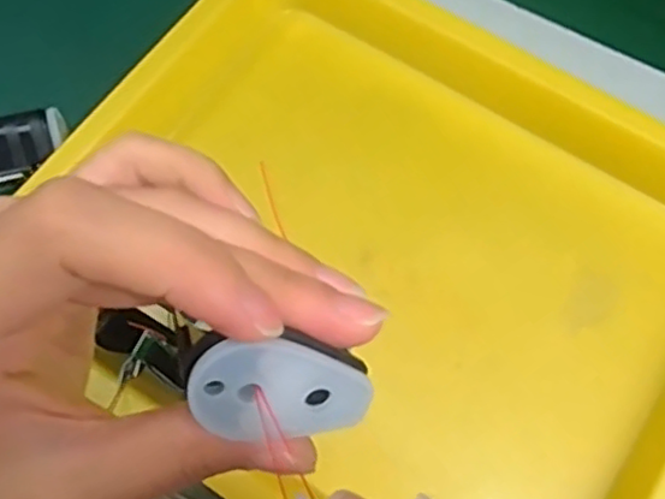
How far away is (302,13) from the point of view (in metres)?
0.414

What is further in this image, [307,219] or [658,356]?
[307,219]

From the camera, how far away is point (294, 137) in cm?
39.5

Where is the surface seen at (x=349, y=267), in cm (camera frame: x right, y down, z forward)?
(0.9, 0.9, 36.7)

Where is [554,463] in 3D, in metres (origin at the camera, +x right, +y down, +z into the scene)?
(0.102, 0.098, 0.325)

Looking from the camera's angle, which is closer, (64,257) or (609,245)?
(64,257)

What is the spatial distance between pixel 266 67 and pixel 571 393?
23.4 centimetres

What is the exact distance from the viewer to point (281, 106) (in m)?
0.401

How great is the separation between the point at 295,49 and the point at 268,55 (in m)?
0.015

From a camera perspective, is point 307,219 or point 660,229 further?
point 307,219

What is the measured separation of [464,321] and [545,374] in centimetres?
4.6

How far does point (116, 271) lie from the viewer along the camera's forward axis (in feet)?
0.405

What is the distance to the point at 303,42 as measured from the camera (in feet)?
1.351

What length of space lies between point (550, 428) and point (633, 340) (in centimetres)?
5.7

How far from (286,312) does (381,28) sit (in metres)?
0.302

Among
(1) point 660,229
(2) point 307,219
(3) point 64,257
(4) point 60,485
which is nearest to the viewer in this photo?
(3) point 64,257

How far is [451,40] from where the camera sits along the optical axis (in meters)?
0.401

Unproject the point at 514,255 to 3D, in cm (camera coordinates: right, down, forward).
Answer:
(9.1, 0.3, 35.9)

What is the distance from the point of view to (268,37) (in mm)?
411

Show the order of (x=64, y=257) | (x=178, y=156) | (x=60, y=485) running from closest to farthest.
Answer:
(x=64, y=257) → (x=60, y=485) → (x=178, y=156)

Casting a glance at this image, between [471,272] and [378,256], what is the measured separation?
4.7 cm

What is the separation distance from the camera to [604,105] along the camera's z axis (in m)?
0.363

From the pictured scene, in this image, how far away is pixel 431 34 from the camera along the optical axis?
1.322 feet
